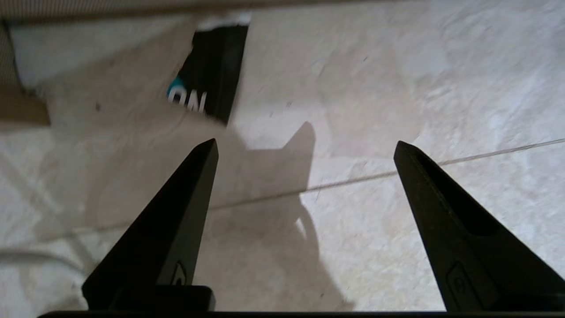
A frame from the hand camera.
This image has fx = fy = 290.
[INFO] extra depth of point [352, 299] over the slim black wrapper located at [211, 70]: 0.037 m.
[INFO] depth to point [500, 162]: 0.230 m.
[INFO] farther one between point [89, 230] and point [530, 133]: Point [530, 133].
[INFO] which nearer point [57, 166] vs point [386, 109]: Point [57, 166].
